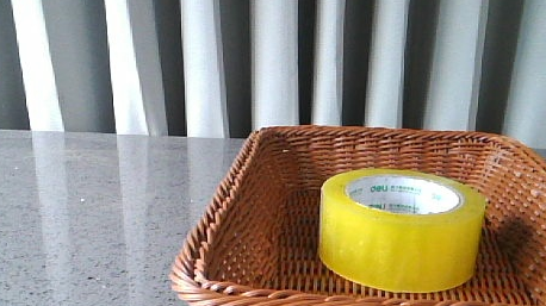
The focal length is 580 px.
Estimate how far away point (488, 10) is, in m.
0.72
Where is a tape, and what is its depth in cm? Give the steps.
Position in the image: (401, 230)
Endpoints: (321, 218), (479, 244)
Apparent span = sqrt((479 - 321)**2 + (244 - 218)**2) = 160 px
True span ~ 10.5 cm
Depth = focal length * true span / apparent span = 580 * 10.5 / 160 = 38.1 cm
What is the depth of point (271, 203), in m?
0.47
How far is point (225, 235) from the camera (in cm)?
34.4
